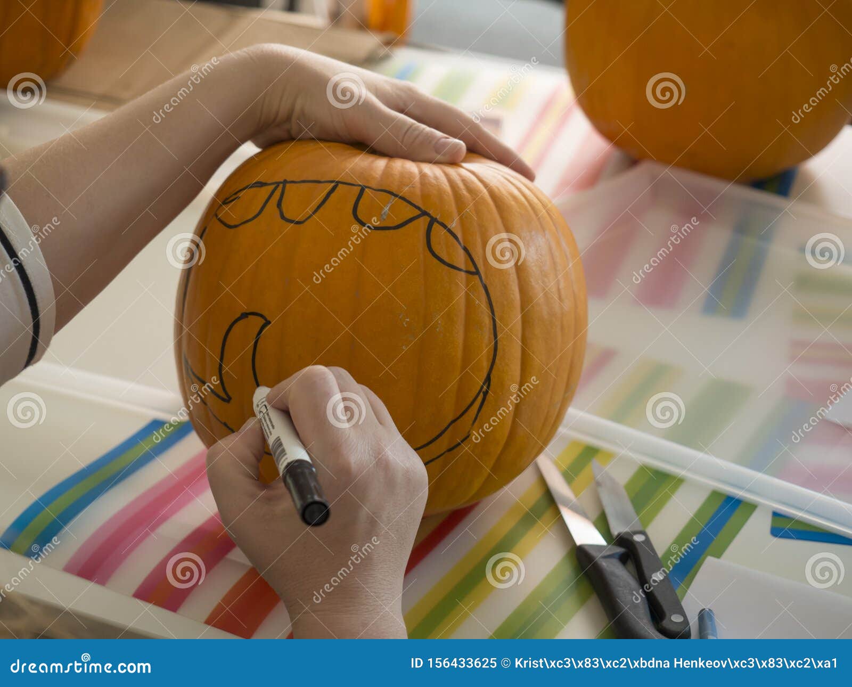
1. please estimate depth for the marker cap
63.7 cm
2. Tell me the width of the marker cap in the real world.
1.5 cm
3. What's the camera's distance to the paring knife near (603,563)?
84.1 cm
